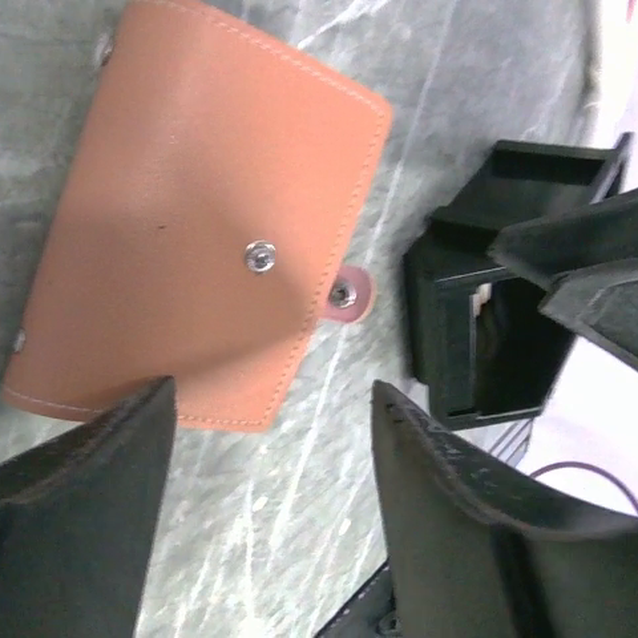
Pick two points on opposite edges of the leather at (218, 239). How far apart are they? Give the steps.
Real size ≈ 7.7 cm
Edge pixels: (64, 190), (333, 277)
Apparent size = √((333 − 64)² + (277 − 190)²) = 283 px
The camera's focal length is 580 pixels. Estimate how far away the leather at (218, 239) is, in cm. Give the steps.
Depth = focal length × real size ÷ apparent size = 580 × 7.7 ÷ 283 = 15.8 cm
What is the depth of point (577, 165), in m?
0.341
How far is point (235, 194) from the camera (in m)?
0.149
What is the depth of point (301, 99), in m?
0.149
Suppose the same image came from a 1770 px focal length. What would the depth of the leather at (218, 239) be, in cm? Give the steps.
Depth = focal length × real size ÷ apparent size = 1770 × 7.7 ÷ 283 = 48.2 cm
